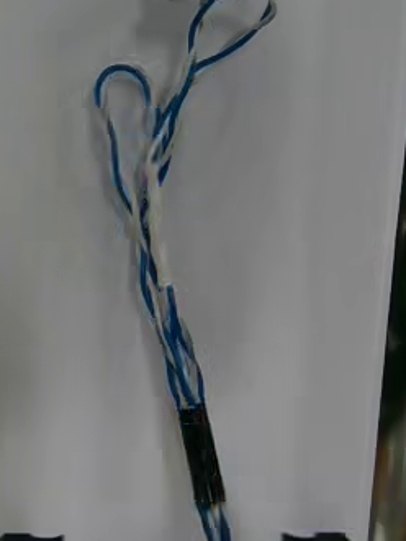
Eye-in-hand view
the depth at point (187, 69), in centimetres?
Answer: Approximately 11.9cm.
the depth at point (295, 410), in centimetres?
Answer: Approximately 13.9cm.
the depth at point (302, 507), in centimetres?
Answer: Approximately 14.4cm.
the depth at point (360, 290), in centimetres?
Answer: Approximately 13.7cm.
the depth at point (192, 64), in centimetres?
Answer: Approximately 11.9cm.
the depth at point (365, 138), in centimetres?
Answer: Approximately 13.0cm.
